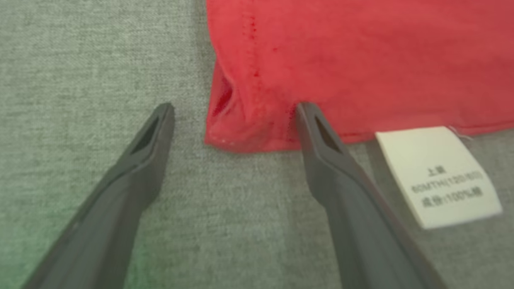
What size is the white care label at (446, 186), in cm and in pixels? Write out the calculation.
Real span ~ 3.3 cm
Edge pixels: (416, 129), (465, 222)
Span in pixels = sqrt((465 - 416)**2 + (222 - 129)**2) = 105 px
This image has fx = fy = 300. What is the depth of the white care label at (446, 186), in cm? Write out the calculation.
Depth = focal length * real span / span in pixels = 300 * 3.3 / 105 = 9.4 cm
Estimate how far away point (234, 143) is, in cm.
9.8
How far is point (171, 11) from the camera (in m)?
0.13
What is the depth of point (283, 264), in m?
0.09
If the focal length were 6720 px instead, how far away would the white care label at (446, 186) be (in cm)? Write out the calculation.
Depth = focal length * real span / span in pixels = 6720 * 3.3 / 105 = 211.2 cm
